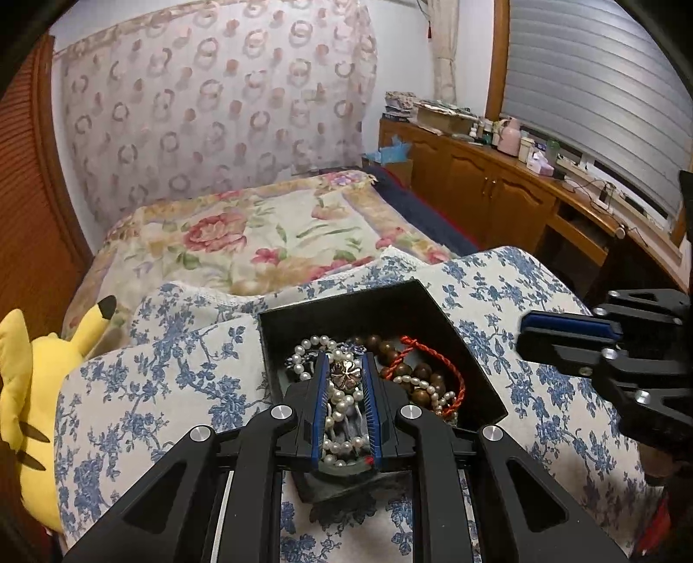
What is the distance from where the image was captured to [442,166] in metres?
1.47

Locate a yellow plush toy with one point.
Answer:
(26, 390)

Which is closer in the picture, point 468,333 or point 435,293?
point 468,333

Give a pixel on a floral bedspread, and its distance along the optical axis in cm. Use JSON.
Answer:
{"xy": [260, 234], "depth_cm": 87.6}

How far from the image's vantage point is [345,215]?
979 mm

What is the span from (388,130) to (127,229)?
6.212 feet

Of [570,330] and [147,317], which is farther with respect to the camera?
[147,317]

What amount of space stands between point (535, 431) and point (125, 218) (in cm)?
144.1

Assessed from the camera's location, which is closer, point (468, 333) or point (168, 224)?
point (468, 333)

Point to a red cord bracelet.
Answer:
(438, 355)

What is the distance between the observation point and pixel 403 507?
0.13 m

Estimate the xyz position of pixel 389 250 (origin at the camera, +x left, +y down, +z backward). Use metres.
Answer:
(-0.127, -0.128, -0.767)

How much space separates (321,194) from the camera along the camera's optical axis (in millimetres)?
1118

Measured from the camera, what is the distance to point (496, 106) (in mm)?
1284

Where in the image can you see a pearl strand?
(342, 407)

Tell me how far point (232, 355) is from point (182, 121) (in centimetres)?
184.0

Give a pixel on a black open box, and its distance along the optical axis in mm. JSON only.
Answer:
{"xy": [416, 303], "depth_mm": 212}

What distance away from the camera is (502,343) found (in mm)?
235

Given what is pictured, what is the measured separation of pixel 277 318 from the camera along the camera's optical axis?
18.4 centimetres

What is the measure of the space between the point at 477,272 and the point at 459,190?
1.36 m

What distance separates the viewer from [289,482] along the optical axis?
145 mm

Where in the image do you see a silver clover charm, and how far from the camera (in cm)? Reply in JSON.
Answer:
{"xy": [345, 373], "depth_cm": 18.4}

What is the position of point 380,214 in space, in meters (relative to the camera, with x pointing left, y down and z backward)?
(-0.134, -0.311, -0.998)
